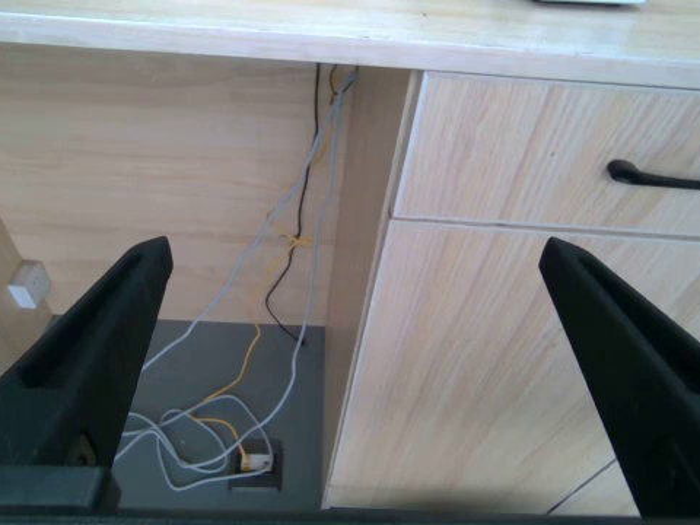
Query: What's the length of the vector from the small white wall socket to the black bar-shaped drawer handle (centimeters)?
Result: 125.5 centimeters.
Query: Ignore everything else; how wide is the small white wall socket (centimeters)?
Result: 8.2 centimeters.
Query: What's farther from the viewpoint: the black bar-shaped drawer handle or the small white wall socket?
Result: The small white wall socket.
